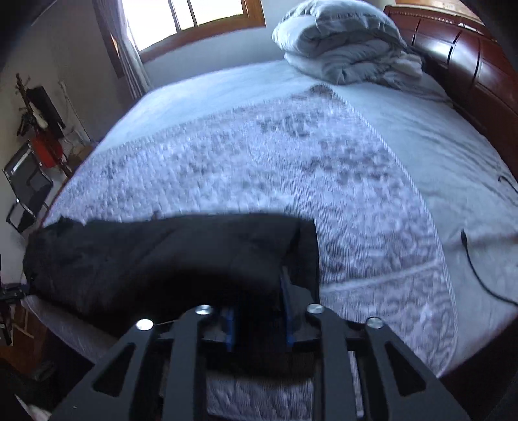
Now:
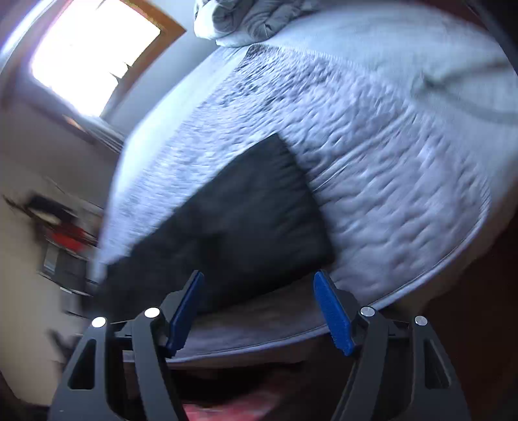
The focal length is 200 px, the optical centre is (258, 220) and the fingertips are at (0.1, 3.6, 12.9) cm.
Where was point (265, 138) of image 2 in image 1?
[297, 211]
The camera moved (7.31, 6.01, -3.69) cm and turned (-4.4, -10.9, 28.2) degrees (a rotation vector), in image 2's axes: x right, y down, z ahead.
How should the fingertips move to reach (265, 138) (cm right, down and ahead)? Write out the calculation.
In image 1: (297, 211)
Lens distortion: small
Without the rotation = (297, 211) rotated by (4.4, 10.9, -28.2) degrees = (324, 167)
Disparity in x = 324 - 265 = 59 px
Pixels from centre = 324 - 258 = 66 px
Depth = (focal length × move right - pixels from centre × move ahead) / disparity = (200 × 7.31 - 66 × (-3.69)) / 59 = (1462 - (-243.54)) / 59 = 1705.54 / 59 = 28.9 cm
Right of the camera ≈ 1.1 cm
Down from the camera ≈ -12.7 cm
Offset = (right, down, depth) - fingertips = (1.1, -12.7, 28.9) - (0.1, 3.6, 12.9) = (1.0, -16.3, 16.0) cm
Between the fingers? no
